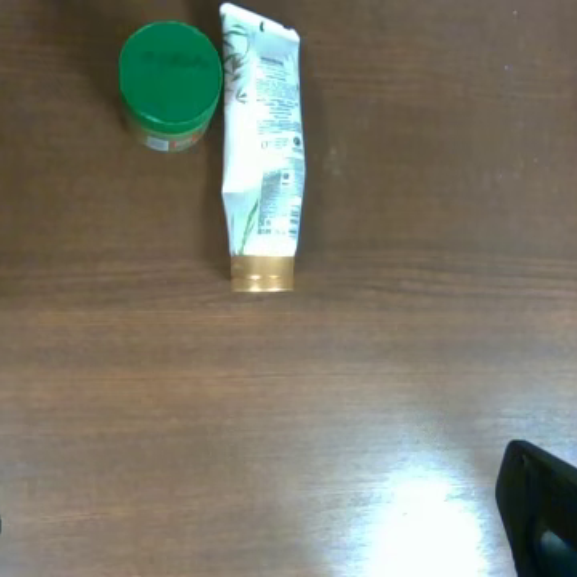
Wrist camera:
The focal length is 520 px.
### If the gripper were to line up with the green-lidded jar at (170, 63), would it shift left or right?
For the green-lidded jar at (170, 63), it's left.

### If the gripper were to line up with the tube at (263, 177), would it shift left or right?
For the tube at (263, 177), it's right.

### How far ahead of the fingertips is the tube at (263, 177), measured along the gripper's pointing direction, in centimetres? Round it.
Still 31 centimetres.

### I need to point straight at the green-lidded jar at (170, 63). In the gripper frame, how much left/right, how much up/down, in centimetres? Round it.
Go 5 centimetres left and 6 centimetres up.

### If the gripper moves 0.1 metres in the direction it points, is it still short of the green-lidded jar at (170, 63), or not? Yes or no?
Yes

